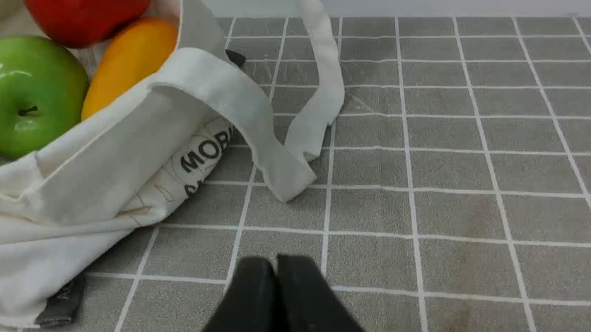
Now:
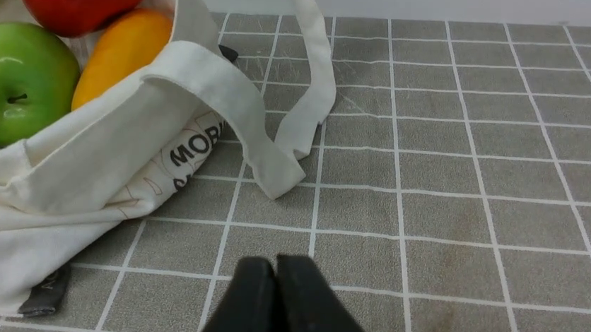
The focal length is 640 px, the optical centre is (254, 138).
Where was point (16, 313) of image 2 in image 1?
[33, 324]
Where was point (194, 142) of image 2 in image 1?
[204, 148]
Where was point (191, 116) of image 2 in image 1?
[200, 122]
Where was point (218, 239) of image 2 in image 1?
[231, 243]
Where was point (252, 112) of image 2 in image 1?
[259, 116]
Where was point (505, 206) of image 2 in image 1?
[519, 201]
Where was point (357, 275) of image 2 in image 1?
[371, 275]
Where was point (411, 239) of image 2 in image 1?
[425, 237]
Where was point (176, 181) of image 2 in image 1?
[187, 188]
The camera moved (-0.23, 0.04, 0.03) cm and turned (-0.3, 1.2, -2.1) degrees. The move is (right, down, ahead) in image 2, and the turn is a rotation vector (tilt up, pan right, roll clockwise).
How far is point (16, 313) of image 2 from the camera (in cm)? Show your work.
In image 1: (33, 324)
Lens distortion: small
Without the rotation = (33, 324) rotated by (0.3, -1.2, 2.1) degrees = (12, 313)
Shift in x = 12 − 16 = -4 px, too small to triangulate
Estimated depth ≈ 30.8 cm
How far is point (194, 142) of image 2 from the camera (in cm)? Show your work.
In image 1: (204, 148)
Lens distortion: small
Without the rotation = (204, 148) rotated by (0.3, -1.2, 2.1) degrees = (190, 143)
Shift in x = 190 − 194 = -4 px, too small to triangulate
Estimated depth ≈ 39.2 cm
